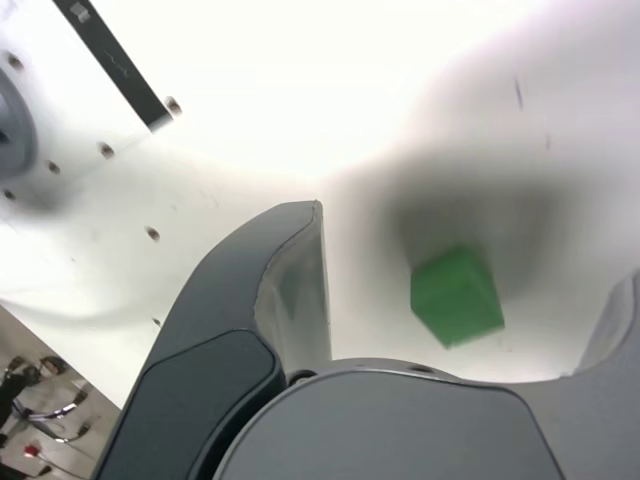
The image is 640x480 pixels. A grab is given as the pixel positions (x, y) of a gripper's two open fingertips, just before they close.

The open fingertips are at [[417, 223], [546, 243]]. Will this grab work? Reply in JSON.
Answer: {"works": false, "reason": "slips"}

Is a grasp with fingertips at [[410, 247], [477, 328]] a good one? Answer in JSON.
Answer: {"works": true}

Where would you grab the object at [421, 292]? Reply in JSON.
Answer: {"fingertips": [[402, 303], [511, 265]]}

